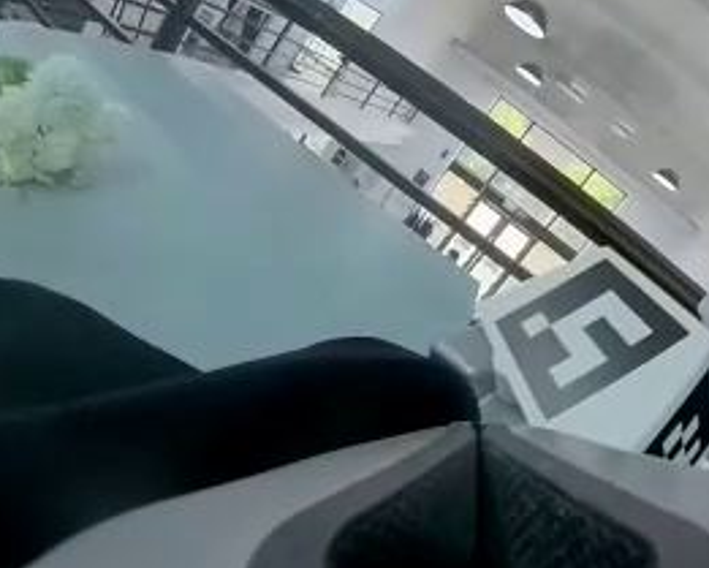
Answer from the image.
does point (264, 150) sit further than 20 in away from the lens Yes
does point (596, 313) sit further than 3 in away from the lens Yes
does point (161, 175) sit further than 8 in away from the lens Yes
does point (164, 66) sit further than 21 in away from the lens Yes
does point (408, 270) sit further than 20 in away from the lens Yes
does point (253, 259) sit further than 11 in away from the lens Yes
